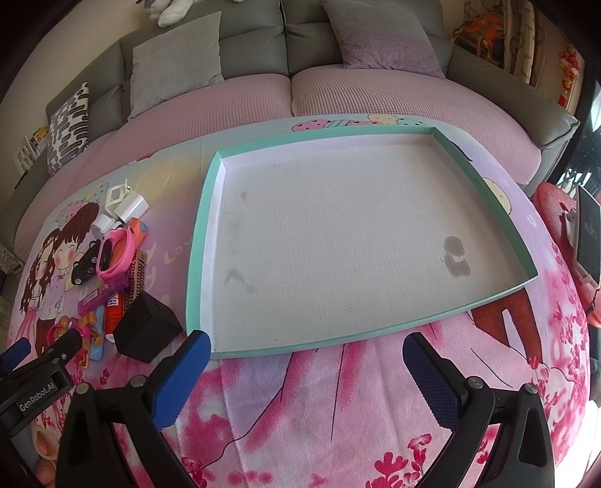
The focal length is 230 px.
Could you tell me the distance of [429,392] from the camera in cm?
7.5

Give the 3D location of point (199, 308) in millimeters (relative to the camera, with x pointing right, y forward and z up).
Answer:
(-81, 163, -33)

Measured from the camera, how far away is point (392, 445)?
11.5 centimetres

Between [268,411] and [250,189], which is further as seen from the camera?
[250,189]

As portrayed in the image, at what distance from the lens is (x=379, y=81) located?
1.452ft

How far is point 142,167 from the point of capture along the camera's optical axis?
1.052 ft

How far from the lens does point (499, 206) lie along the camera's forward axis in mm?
168

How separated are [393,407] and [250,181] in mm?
259

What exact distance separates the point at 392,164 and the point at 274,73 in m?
0.797

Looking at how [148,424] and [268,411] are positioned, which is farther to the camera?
[268,411]

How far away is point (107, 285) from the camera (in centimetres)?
17.3

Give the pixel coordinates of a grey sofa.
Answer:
(263, 41)

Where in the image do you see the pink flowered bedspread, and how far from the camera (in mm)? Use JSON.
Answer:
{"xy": [301, 413], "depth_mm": 135}

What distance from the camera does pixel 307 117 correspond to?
33.7cm

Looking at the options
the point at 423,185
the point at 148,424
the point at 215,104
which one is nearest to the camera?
the point at 148,424

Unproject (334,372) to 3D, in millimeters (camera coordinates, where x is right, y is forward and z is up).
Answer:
(20, 148, -75)

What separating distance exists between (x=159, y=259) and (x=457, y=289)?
0.955ft

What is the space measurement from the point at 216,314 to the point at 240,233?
8.0 cm

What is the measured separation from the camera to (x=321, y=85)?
0.453 m

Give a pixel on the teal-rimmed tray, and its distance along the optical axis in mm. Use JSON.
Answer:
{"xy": [203, 240], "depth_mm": 194}
